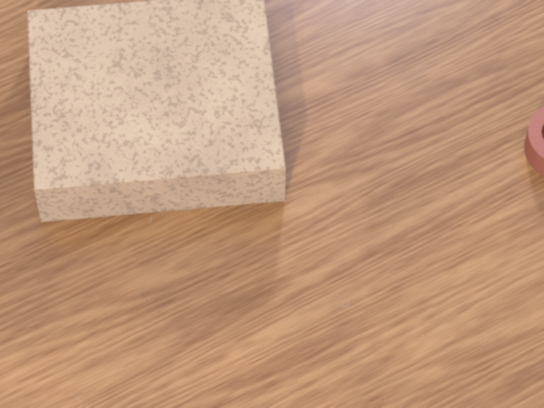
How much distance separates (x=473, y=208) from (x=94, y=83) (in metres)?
0.25

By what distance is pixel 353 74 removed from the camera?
1.14 meters

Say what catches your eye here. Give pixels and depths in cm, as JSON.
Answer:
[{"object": "box", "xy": [153, 108], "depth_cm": 107.2}]

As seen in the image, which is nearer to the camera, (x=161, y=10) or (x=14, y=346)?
(x=14, y=346)

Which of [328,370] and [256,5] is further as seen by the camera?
[256,5]

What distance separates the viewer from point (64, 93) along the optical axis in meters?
1.08

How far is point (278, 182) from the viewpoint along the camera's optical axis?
1065mm

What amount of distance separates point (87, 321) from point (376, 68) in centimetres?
26.3

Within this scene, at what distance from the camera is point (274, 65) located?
1.14m

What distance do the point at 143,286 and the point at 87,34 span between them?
172 mm

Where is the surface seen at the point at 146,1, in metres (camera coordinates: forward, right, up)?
(1.115, -0.082, 0.133)

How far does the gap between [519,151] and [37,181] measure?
0.31 meters

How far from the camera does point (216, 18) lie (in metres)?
1.11

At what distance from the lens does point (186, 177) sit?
1.05 m

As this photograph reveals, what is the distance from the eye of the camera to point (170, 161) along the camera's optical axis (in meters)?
1.05

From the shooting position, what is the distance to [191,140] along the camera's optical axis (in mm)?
1060

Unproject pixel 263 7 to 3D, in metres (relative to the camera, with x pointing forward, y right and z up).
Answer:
(1.113, -0.005, 0.128)
